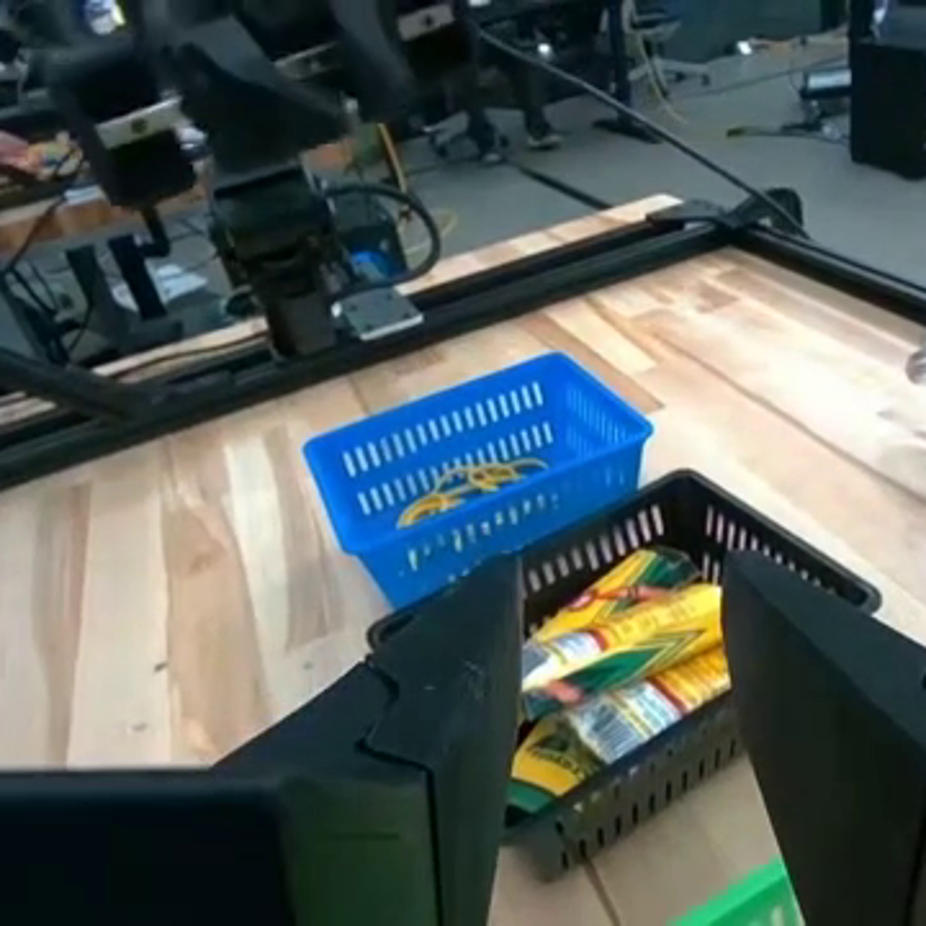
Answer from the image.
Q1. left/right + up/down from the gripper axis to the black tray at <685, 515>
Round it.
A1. 4cm right and 10cm down

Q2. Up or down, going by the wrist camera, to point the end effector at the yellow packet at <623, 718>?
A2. Down

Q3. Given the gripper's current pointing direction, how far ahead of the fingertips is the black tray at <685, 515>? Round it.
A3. 24cm

